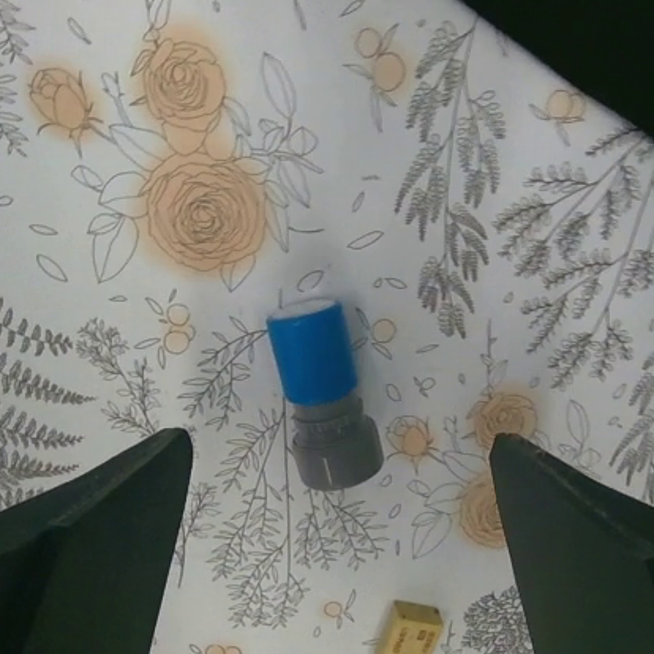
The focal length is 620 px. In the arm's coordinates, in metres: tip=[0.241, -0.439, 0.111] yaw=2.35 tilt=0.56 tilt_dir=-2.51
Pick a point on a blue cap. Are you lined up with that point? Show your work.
Blue cap: at (310, 337)
Going straight down, the gripper lands at: (324, 361)
Gap right in the picture ~ -0.004 m
Gap up in the picture ~ 0.008 m
Picture right, in the arm's axes = (cos(yaw), sin(yaw)) = (cos(2.35), sin(2.35)) = (-0.703, 0.711)
Picture up, in the arm's axes = (-sin(yaw), cos(yaw)) = (-0.711, -0.703)
Move = gap right * picture right + gap up * picture up = -0.004 * (-0.703, 0.711) + 0.008 * (-0.711, -0.703) = (-0.003, -0.008) m
Target = tip + move = (0.241, -0.439) + (-0.003, -0.008) = (0.238, -0.447) m
Distance to move = sqrt((-0.003)**2 + (-0.008)**2) = 0.009 m
Lined up (within 0.02 m)? 0.009 < 0.02, so yes
